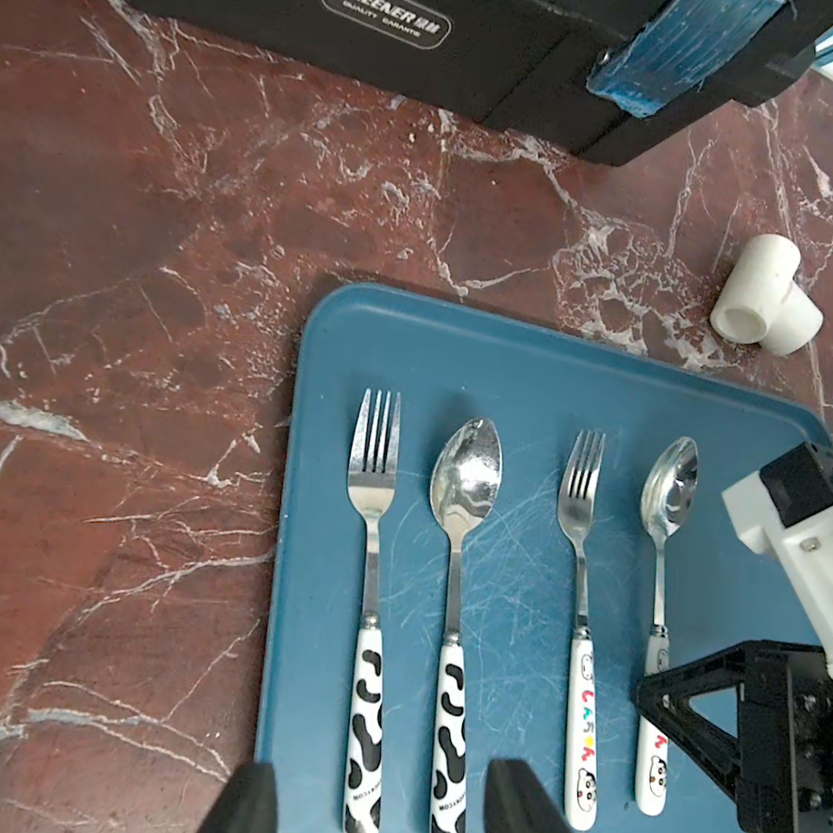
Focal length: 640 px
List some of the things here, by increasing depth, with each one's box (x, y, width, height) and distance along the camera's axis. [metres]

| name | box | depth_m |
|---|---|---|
| fork with white handle | [558, 430, 47, 400] | 0.339 |
| white plastic pipe fitting | [710, 234, 114, 121] | 0.394 |

